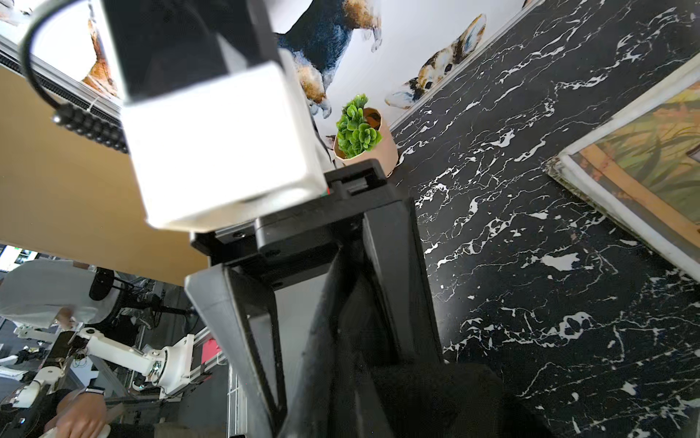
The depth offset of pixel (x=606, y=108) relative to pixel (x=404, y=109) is -12.3 in.
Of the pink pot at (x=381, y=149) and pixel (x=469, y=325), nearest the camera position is pixel (x=469, y=325).
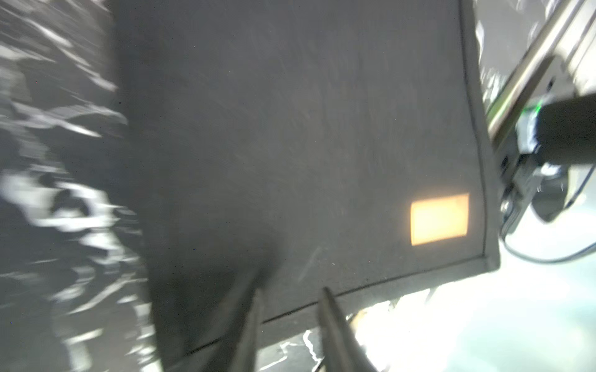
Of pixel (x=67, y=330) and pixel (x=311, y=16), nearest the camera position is pixel (x=67, y=330).
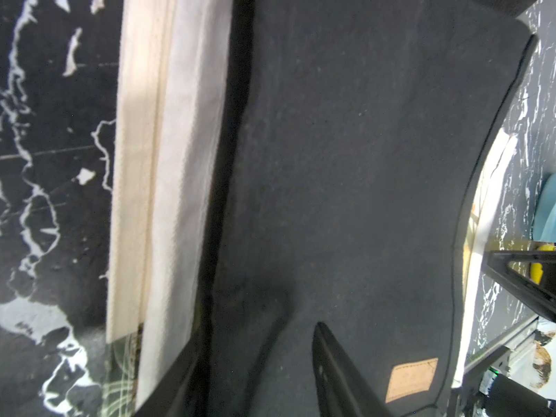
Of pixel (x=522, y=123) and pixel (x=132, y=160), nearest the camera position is pixel (x=132, y=160).
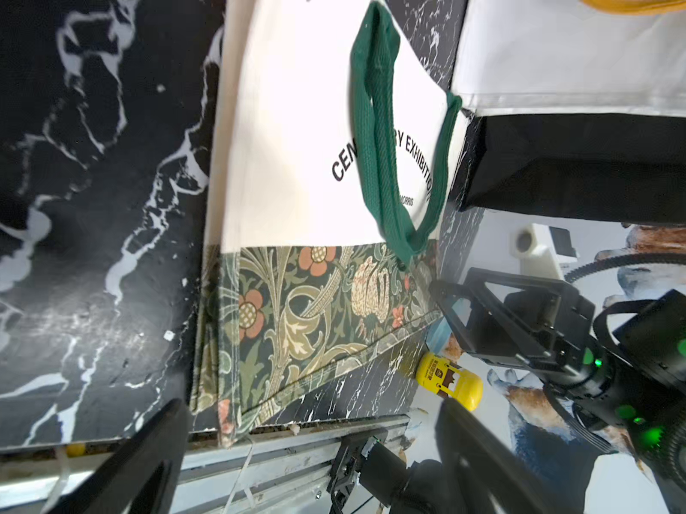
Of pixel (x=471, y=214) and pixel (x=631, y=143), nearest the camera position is pixel (x=631, y=143).
